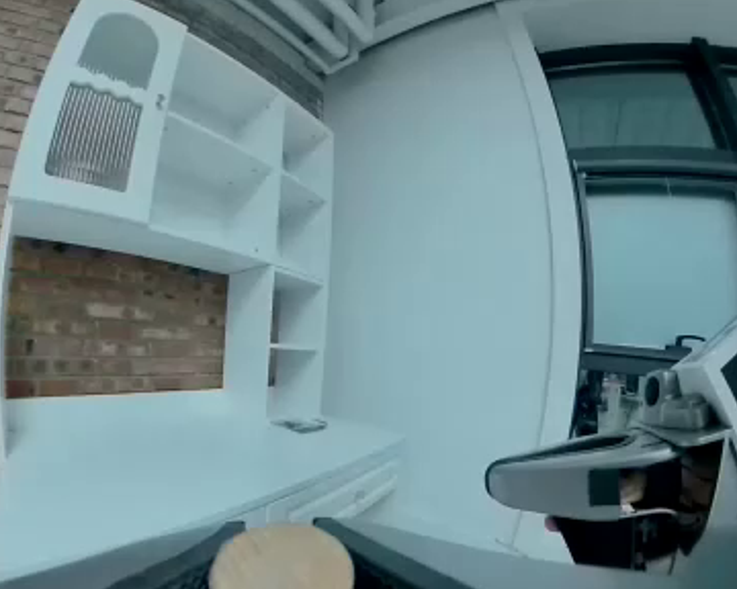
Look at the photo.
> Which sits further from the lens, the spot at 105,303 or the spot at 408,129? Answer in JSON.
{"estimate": "spot at 408,129"}
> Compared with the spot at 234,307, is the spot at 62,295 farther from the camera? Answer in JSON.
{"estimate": false}
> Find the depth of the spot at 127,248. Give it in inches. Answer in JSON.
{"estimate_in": 27.4}
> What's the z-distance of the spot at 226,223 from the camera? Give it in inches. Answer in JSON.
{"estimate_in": 41.2}
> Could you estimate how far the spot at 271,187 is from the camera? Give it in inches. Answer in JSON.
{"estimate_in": 38.5}
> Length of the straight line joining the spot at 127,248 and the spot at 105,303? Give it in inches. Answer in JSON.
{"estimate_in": 7.4}
